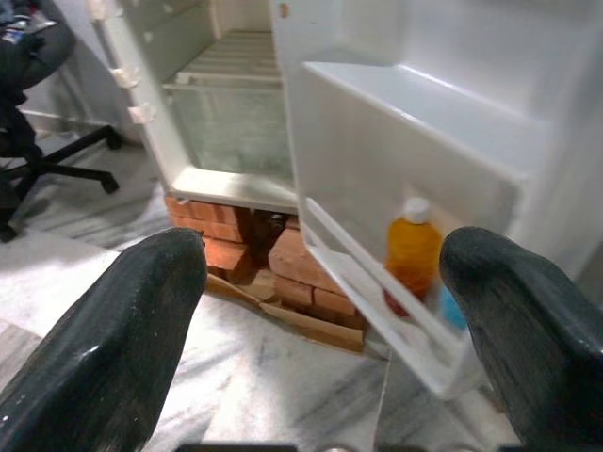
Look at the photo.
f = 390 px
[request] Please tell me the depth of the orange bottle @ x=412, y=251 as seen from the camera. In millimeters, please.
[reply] 487 mm
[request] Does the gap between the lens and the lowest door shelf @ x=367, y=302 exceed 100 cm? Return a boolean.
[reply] False
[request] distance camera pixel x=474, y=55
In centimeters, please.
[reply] 33.7 cm
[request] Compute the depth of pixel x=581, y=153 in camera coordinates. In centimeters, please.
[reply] 24.1 cm
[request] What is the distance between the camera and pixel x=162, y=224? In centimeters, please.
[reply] 117.7 cm
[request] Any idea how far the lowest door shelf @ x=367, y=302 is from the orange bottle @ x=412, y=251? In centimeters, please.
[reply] 13.3 cm
